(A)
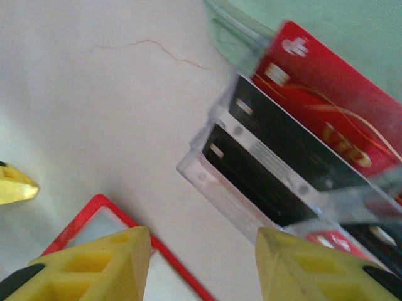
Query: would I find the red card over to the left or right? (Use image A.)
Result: right
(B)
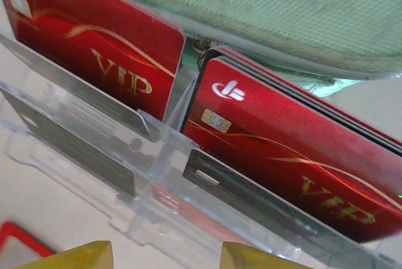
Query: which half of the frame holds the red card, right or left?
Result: left
